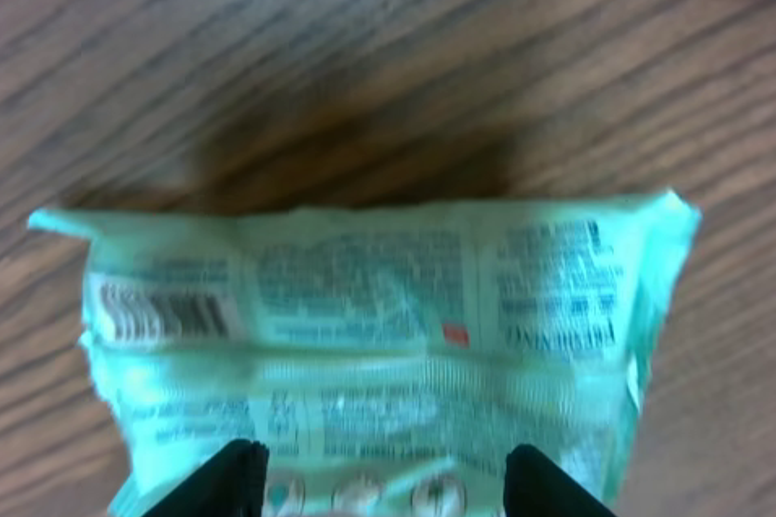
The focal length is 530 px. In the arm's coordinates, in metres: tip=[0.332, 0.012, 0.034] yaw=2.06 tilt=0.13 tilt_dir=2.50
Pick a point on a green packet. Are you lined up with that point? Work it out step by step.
Green packet: at (387, 340)
Spot straight below the gripper: (375, 394)
Gap right in the image ≈ 0.003 m
Gap up in the image ≈ 0.013 m
Image right, in the arm's axes = (cos(yaw), sin(yaw)) = (cos(2.06), sin(2.06)) = (-0.470, 0.883)
Image up, in the arm's axes = (-sin(yaw), cos(yaw)) = (-0.883, -0.470)
Move = gap right × image right + gap up × image up = 0.003 × (-0.470, 0.883) + 0.013 × (-0.883, -0.470) = (-0.013, -0.003) m
Goal = tip + move = (0.332, 0.012) + (-0.013, -0.003) = (0.319, 0.009) m
Length of the move = √((-0.013)² + (-0.003)²) = 0.013 m
Lined up (within 0.02 m)? 0.013 < 0.02, so yes
